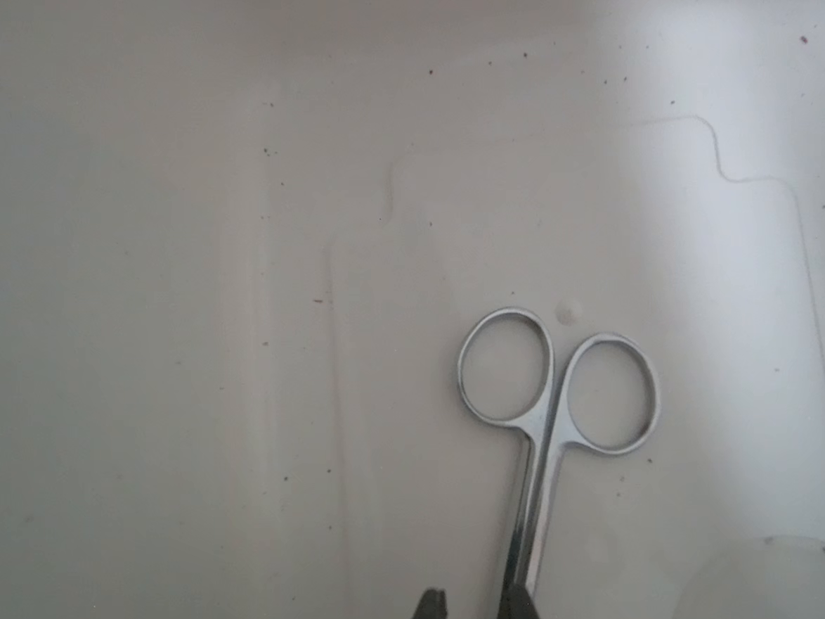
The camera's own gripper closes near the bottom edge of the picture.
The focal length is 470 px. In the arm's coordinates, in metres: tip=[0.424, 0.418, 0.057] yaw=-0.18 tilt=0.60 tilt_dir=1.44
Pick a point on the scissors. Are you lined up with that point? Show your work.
Scissors: pixel (550, 430)
Where the gripper would land if it went straight down: (473, 556)
Offset right in the picture ≈ 0.022 m
Offset up in the picture ≈ 0.032 m
Picture right, in the arm's axes = (cos(yaw), sin(yaw)) = (cos(-0.18), sin(-0.18)) = (0.984, -0.179)
Picture up, in the arm's axes = (-sin(yaw), cos(yaw)) = (0.179, 0.984)
Move = offset right · picture right + offset up · picture up = 0.022 · (0.984, -0.179) + 0.032 · (0.179, 0.984) = (0.027, 0.028) m
New position = tip + move = (0.424, 0.418) + (0.027, 0.028) = (0.451, 0.446) m
Length of the move = √(0.027² + 0.028²) = 0.039 m
Lined up (within 0.02 m)? 0.039 ≥ 0.02, so no
